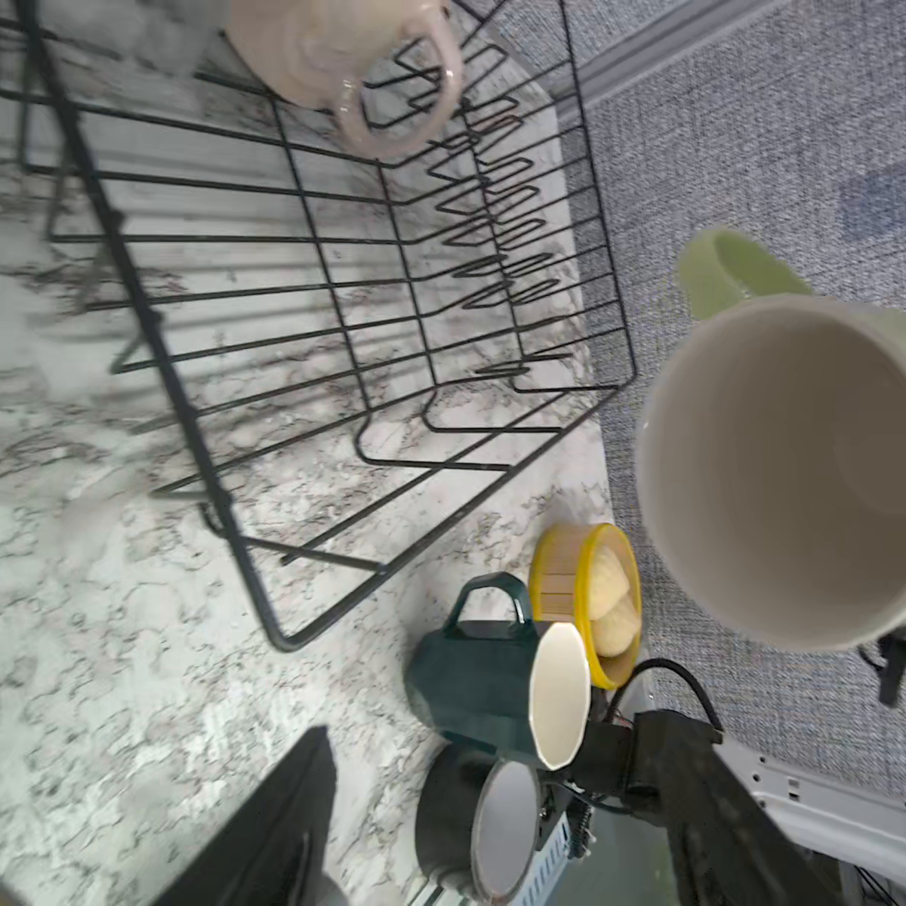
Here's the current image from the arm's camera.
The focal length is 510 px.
What is the true 3D distance from the dish rack at pixel (491, 356) to the pink mug at pixel (309, 45)? Round it.
11 in
What does the dark teal mug at pixel (496, 681) measure across? Round it.
5 in
